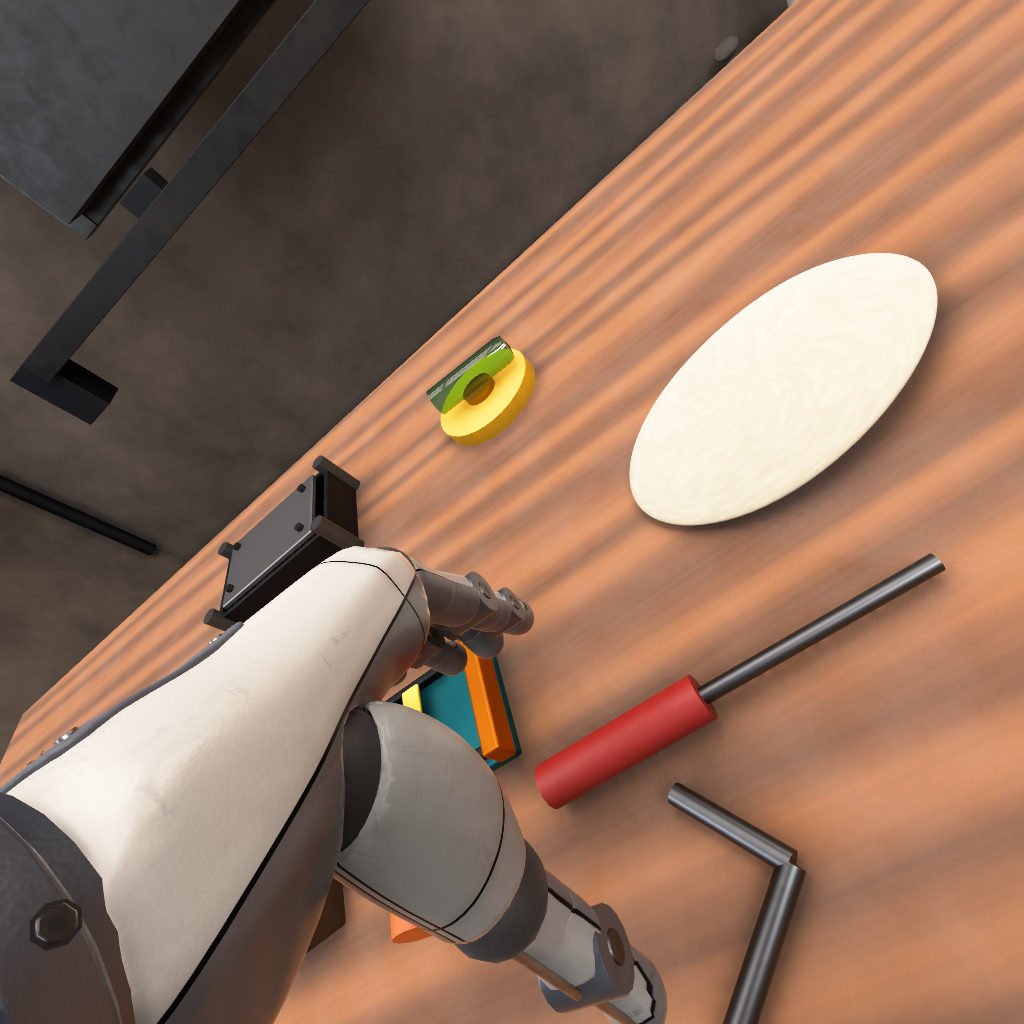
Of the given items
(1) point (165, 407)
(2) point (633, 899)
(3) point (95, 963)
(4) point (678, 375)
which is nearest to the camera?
(3) point (95, 963)

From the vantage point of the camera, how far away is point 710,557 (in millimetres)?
293

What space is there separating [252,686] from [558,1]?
2746mm

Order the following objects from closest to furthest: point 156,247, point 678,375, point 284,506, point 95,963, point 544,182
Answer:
1. point 95,963
2. point 678,375
3. point 284,506
4. point 156,247
5. point 544,182

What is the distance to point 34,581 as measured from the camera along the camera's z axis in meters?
2.504

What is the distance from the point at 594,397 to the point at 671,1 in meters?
2.594

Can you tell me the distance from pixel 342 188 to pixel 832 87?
7.443 feet

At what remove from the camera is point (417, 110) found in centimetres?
213.2

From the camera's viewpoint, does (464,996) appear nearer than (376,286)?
Yes

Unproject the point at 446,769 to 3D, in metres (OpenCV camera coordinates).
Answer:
(-0.011, 0.045, 0.094)

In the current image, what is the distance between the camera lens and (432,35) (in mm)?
2001

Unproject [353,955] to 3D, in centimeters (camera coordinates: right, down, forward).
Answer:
(-8.8, 24.7, 30.3)

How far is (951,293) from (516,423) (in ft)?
0.960

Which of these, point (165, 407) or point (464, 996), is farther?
point (165, 407)

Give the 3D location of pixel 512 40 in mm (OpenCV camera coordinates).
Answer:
(2, -1791, 2066)

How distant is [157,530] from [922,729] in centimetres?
358.6

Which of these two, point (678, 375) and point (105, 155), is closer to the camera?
point (678, 375)

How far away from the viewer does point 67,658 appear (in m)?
2.416

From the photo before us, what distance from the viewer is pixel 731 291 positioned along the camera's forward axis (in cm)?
38.7

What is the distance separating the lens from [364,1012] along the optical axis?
0.282 metres

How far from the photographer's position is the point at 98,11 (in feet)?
4.059

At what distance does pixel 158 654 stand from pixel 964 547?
805mm

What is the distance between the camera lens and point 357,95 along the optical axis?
205.8 centimetres
